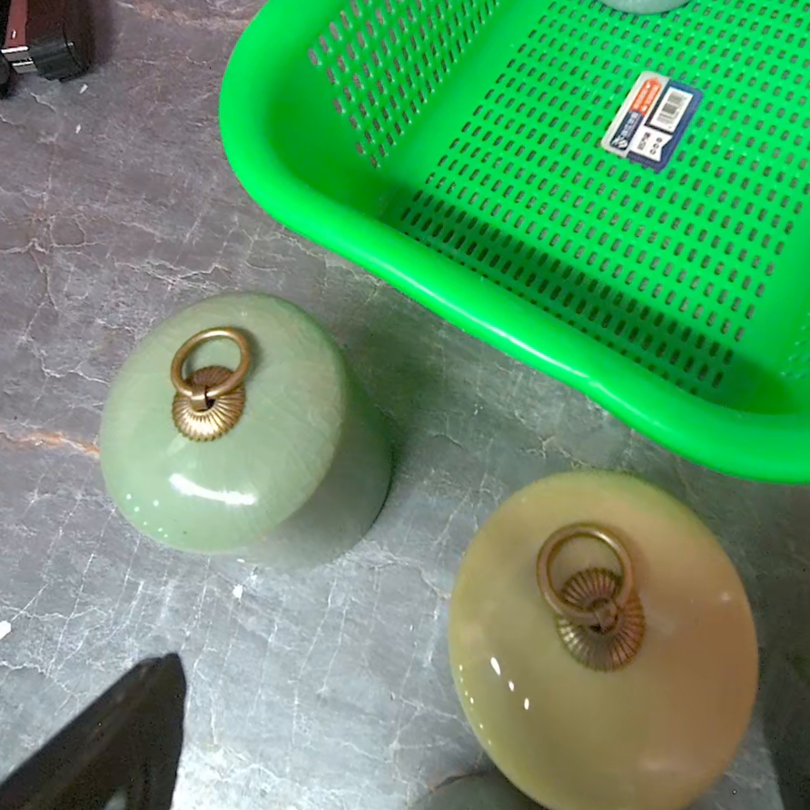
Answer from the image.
Exceeds 8 centimetres in width: the sticker? (Y/N)
Answer: N
